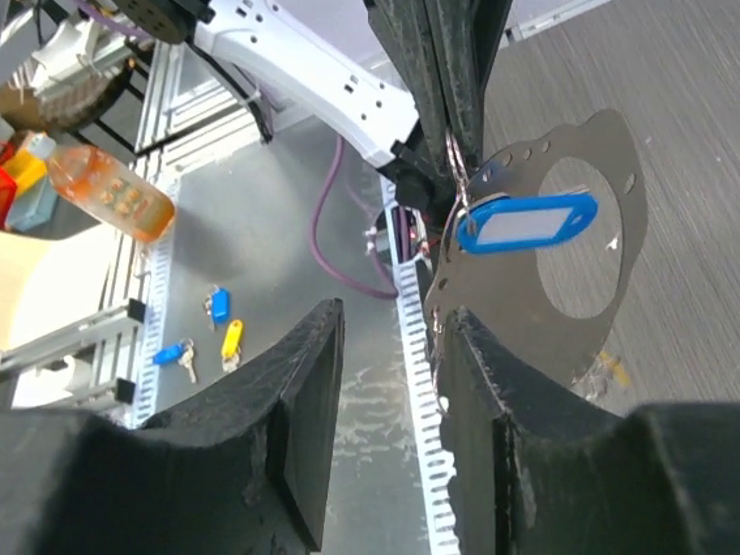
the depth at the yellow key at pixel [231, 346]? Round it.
67 centimeters
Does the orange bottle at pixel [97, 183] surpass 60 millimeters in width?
yes
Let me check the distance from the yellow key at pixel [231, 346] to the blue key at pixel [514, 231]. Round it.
57 centimeters
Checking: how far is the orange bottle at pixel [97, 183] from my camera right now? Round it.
73 centimeters
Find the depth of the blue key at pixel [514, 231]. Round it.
17 centimeters
